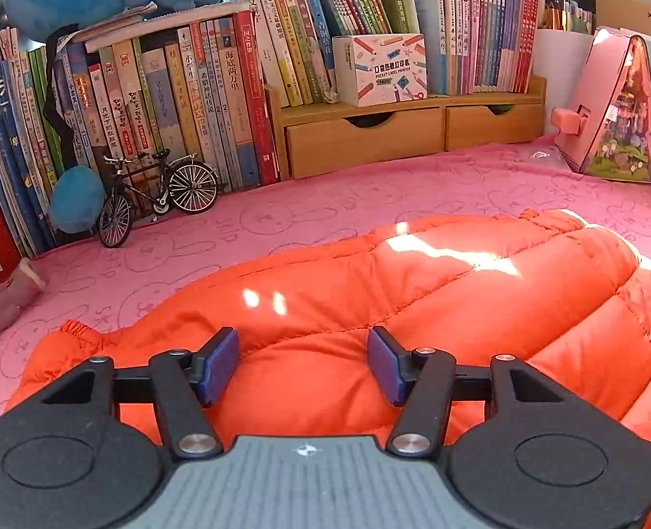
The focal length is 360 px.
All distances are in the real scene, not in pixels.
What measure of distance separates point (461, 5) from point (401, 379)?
54.6 cm

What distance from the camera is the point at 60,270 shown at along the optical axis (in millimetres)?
335

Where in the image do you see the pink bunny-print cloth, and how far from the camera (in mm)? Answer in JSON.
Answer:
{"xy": [307, 216], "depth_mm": 387}

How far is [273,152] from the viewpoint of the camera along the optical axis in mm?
430

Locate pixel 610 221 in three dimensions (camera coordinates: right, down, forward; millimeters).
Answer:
(348, -47, 340)

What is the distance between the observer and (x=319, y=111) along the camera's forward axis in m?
0.433

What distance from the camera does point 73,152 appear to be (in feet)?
1.068

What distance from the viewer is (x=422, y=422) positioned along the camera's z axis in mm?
67

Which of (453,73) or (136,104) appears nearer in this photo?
(136,104)

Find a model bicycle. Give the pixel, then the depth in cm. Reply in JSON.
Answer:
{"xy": [156, 194], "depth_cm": 40.5}

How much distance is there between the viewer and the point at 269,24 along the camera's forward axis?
1.292ft

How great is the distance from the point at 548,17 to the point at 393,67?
0.357 metres

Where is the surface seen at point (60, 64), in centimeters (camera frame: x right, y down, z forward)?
(-29.5, -22.3, 28.0)

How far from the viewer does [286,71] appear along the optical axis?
439 mm

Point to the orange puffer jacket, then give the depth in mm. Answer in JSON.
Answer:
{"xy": [405, 304], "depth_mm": 168}

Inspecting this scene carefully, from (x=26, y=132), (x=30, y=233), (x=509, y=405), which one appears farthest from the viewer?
(x=30, y=233)

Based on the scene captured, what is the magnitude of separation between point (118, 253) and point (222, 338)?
30.4cm

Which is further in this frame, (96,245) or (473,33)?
(473,33)

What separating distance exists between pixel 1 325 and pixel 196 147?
1.045ft

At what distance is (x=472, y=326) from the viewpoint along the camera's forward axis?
0.486 ft
